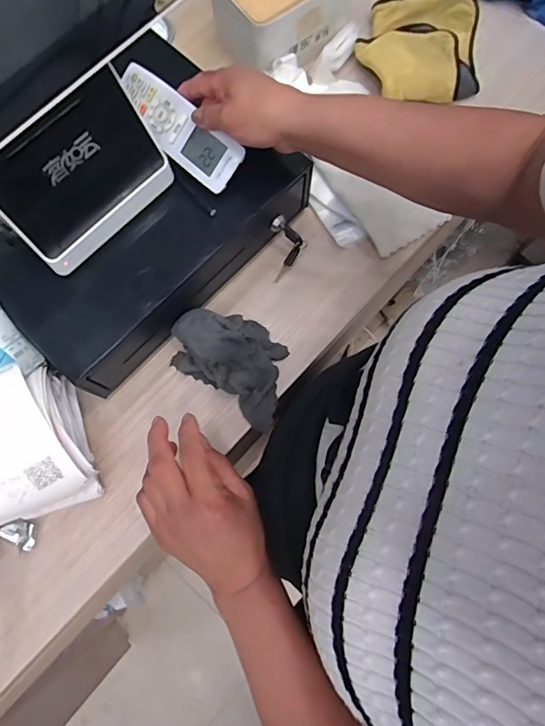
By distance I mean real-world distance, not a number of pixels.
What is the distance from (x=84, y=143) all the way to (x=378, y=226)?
326 mm

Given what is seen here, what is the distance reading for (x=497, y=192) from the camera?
1.304 ft

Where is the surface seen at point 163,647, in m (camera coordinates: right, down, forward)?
(-0.298, 0.779, 1.283)

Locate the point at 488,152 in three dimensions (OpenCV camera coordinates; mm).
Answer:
(175, -171, 380)

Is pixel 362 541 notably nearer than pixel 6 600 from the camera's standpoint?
Yes

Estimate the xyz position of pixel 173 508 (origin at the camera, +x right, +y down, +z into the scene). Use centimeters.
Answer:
(-7.5, 11.1, 35.8)

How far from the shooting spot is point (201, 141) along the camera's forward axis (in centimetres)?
46.8

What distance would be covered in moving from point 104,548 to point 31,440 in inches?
6.20

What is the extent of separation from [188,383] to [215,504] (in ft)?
0.690

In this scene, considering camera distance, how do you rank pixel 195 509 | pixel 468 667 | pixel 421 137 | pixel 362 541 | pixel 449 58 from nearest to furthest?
1. pixel 468 667
2. pixel 362 541
3. pixel 195 509
4. pixel 421 137
5. pixel 449 58

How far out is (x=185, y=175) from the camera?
0.482 meters

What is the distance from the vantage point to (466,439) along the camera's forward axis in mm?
243

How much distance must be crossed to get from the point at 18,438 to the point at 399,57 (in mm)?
631

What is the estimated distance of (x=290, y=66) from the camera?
0.591 metres

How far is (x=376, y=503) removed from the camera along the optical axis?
262 millimetres

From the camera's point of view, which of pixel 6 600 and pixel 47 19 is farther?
pixel 47 19

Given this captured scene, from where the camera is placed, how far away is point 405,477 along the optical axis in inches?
10.12

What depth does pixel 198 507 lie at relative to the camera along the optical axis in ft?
1.151

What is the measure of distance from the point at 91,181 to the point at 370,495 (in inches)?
14.92

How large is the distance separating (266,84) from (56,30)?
0.430 metres

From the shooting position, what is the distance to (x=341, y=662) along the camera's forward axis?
0.251 metres

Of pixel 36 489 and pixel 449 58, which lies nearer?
pixel 36 489

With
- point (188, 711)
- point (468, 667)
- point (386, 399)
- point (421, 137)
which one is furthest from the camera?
point (188, 711)
